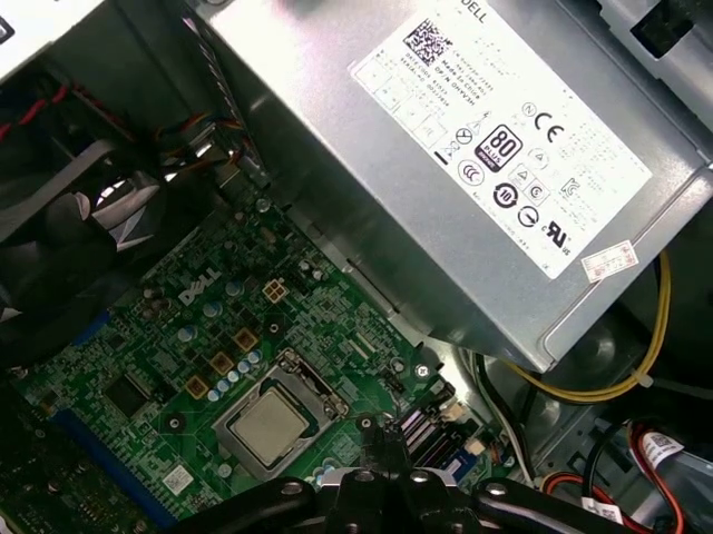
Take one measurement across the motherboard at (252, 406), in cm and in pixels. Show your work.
Actual size ~ 16.5 cm
Endpoints: (145, 509), (367, 297)
Apparent size = sqrt((367 - 145)**2 + (509 - 297)**2) = 307 px
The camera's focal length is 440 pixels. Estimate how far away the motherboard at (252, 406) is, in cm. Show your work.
Depth = focal length * actual size / apparent size = 440 * 16.5 / 307 = 23.6 cm
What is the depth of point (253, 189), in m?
0.256
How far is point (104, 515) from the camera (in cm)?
20.4
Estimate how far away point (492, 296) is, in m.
0.117
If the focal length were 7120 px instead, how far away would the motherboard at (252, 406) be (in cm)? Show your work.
Depth = focal length * actual size / apparent size = 7120 * 16.5 / 307 = 382.7 cm
